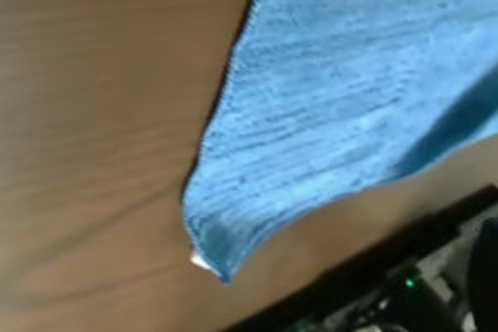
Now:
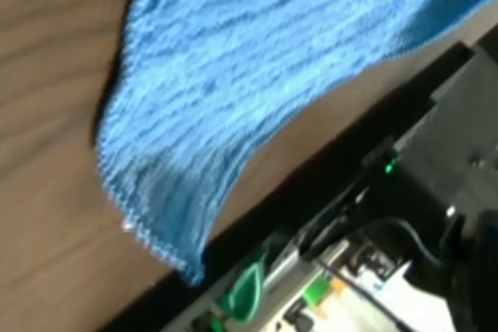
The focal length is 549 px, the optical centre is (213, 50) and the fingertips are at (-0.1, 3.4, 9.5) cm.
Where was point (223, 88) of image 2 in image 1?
[251, 182]
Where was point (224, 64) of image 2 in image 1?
[251, 168]
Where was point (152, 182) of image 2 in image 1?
[207, 227]
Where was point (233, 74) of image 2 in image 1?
[256, 175]
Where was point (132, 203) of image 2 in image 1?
[196, 234]
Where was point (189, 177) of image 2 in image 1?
[230, 232]
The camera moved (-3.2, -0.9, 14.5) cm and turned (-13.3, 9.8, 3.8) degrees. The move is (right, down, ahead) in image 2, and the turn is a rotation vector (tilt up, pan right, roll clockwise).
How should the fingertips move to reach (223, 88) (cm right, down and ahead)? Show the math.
Same point in image 1: (251, 182)
Lens distortion: small
Corrected for the turn = (251, 182) rotated by (13.3, -9.8, -3.8) degrees = (161, 52)
Shift in x = 161 - 223 = -62 px
Pixels from centre = 161 - 213 = -52 px
Depth = (focal length * move right - pixels from centre * move ahead) / shift = (549 * (-3.2) - (-52) * 14.5) / (-62) = (-1756.8 - (-754)) / (-62) = -1002.8 / (-62) = 16.2 cm
Right of the camera = (x - centre x) * depth / focal length = (223 - 213) * 16.2 / 549 = 0.3 cm
Down from the camera = (y - centre y) * depth / focal length = (88 - 50) * 16.2 / 549 = 1.1 cm
Offset = (right, down, depth) - fingertips = (0.3, 1.1, 16.2) - (-0.1, 3.4, 9.5) = (0.4, -2.3, 6.7) cm
Between the fingers? no
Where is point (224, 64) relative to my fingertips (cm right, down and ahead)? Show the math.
Same point in image 1: (251, 168)
Lens distortion: small
Corrected for the turn = (251, 168) rotated by (13.3, -9.8, -3.8) degrees = (160, 39)
Shift in x = 160 - 224 = -64 px
Pixels from centre = 160 - 213 = -53 px
Depth = (focal length * move right - pixels from centre * move ahead) / shift = (549 * (-3.2) - (-53) * 14.5) / (-64) = (-1756.8 - (-768.5)) / (-64) = -988.3 / (-64) = 15.4 cm
Right of the camera = (x - centre x) * depth / focal length = (224 - 213) * 15.4 / 549 = 0.3 cm
Down from the camera = (y - centre y) * depth / focal length = (64 - 50) * 15.4 / 549 = 0.4 cm
Offset = (right, down, depth) - fingertips = (0.3, 0.4, 15.4) - (-0.1, 3.4, 9.5) = (0.4, -3.0, 5.9) cm
Between the fingers? no
